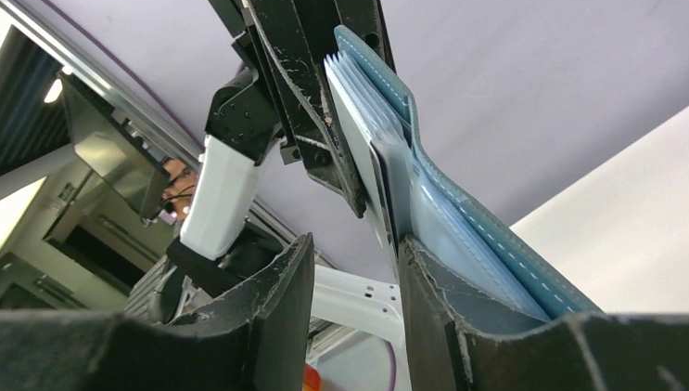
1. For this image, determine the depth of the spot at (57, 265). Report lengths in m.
Roughly 4.599 metres
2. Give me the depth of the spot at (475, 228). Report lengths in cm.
Roughly 10.3 centimetres
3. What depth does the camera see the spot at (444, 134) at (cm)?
Roughly 68.3 centimetres
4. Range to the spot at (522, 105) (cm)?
Roughly 64.1 centimetres
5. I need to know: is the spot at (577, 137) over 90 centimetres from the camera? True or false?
False
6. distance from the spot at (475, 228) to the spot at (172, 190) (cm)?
Roughly 71.9 centimetres
